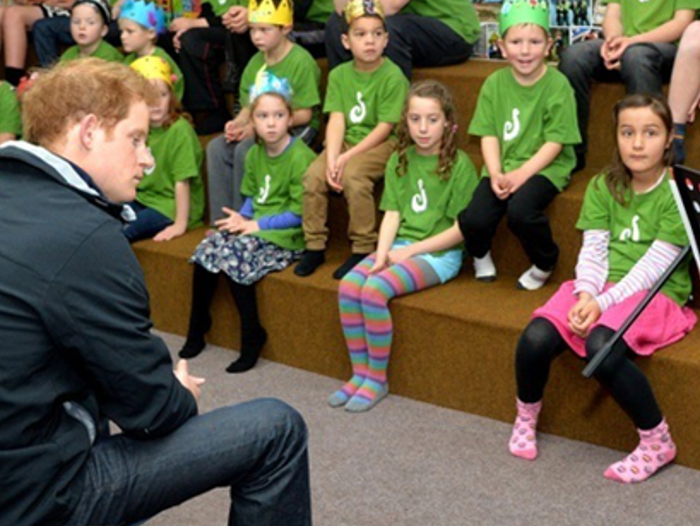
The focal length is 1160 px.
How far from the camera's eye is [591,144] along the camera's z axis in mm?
4454

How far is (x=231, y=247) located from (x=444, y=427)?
1.19 m

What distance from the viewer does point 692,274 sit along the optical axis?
3585 mm

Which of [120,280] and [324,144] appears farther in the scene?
[324,144]

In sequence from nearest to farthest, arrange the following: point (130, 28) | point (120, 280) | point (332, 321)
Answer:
point (120, 280) → point (332, 321) → point (130, 28)

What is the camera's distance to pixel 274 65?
479 centimetres

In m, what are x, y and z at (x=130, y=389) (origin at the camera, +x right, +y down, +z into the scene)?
(-0.41, 0.24, 2.35)

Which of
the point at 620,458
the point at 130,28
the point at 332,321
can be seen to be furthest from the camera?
the point at 130,28

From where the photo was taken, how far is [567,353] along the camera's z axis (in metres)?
3.55

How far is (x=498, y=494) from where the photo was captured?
10.9 feet

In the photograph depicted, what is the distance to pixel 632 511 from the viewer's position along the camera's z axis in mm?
3146

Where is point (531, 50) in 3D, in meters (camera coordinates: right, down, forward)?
(0.63, -0.74, 3.99)

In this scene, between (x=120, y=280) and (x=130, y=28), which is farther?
(x=130, y=28)

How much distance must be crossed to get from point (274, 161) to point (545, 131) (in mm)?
1114

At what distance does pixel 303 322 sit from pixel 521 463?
1165 millimetres

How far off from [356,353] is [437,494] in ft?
2.72

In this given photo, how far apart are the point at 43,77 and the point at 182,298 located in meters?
2.47

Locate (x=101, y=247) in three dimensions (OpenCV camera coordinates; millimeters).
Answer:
(-456, -34, 2280)

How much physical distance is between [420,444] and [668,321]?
87 centimetres

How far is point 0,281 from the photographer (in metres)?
2.25

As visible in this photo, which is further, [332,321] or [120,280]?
[332,321]

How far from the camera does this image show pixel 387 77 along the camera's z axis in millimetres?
4432

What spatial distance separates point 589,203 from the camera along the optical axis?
3604 mm
